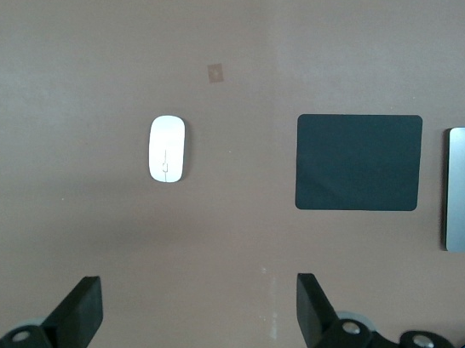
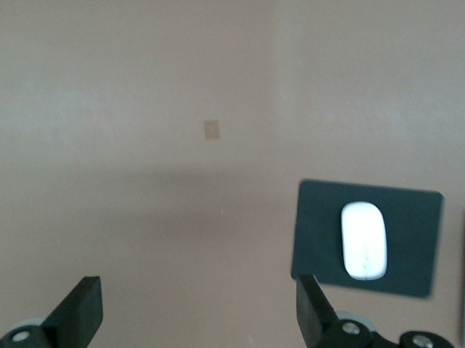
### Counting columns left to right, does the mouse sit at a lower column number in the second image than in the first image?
No.

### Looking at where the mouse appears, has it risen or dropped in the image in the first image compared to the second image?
Risen.

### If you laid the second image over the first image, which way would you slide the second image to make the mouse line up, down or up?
Up.

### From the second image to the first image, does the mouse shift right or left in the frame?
Left.

